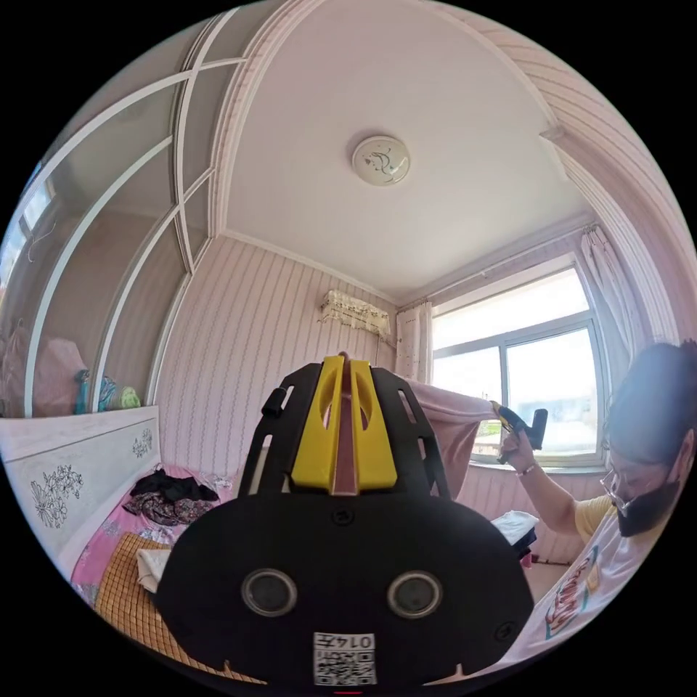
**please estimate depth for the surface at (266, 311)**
roughly 198 centimeters

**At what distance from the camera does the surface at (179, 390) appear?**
roughly 137 centimeters

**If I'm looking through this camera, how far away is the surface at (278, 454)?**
roughly 6 centimeters

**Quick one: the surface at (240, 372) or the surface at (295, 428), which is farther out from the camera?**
the surface at (240, 372)

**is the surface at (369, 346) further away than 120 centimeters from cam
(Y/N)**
Y

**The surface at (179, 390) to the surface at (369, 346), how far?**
roughly 217 centimeters

